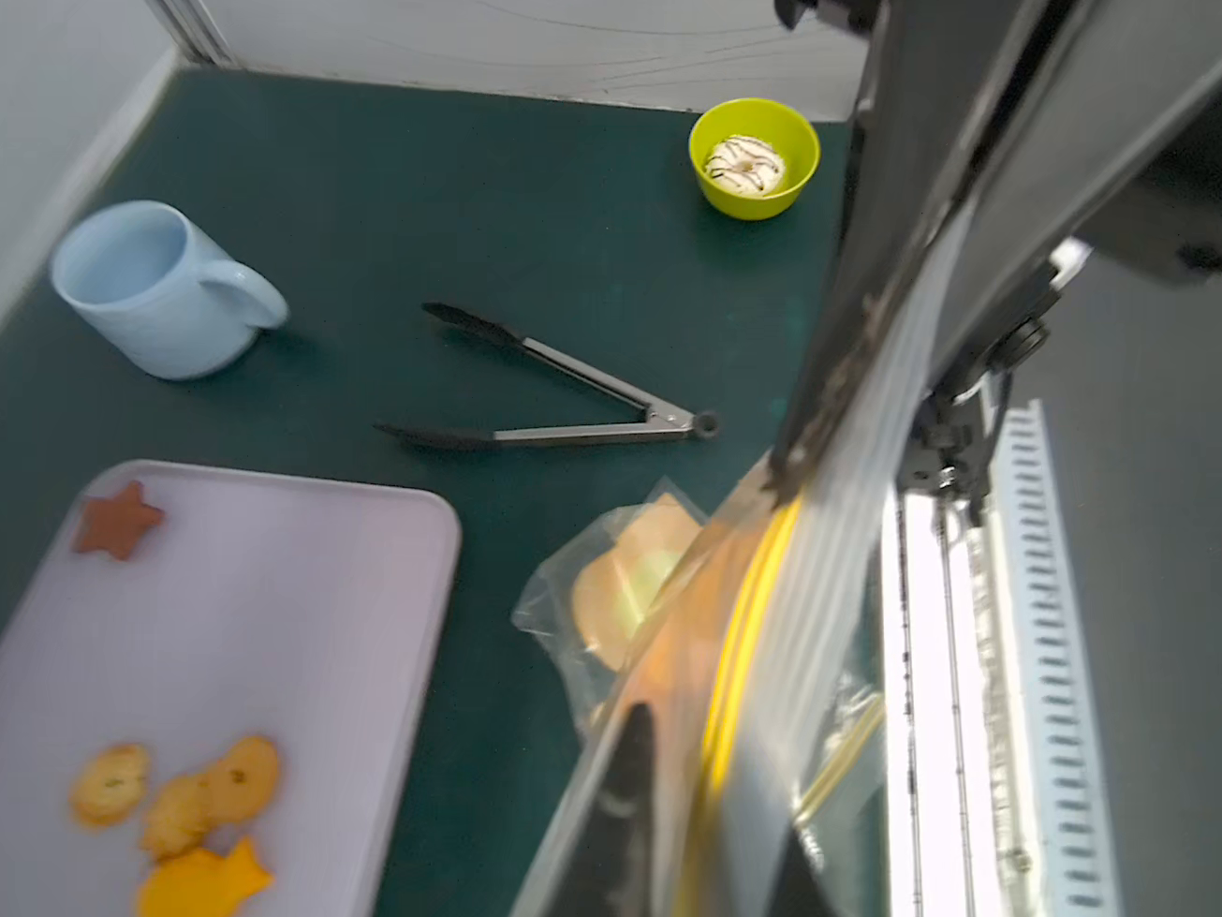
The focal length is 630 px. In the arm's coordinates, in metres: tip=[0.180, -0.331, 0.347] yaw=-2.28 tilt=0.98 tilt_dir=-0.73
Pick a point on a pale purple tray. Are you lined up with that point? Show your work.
Pale purple tray: at (269, 613)
Going straight down, the gripper lands at: (688, 741)
Offset right in the picture ≈ -0.271 m
Offset up in the picture ≈ 0.079 m
Picture right, in the arm's axes = (cos(yaw), sin(yaw)) = (cos(-2.28), sin(-2.28)) = (-0.651, -0.759)
Picture up, in the arm's axes = (-sin(yaw), cos(yaw)) = (0.759, -0.651)
Move = offset right · picture right + offset up · picture up = -0.271 · (-0.651, -0.759) + 0.079 · (0.759, -0.651) = (0.236, 0.154) m
New position = tip + move = (0.180, -0.331) + (0.236, 0.154) = (0.416, -0.177) m
Length of the move = √(0.236² + 0.154²) = 0.282 m
Lined up (within 0.02 m)? 0.282 ≥ 0.02, so no
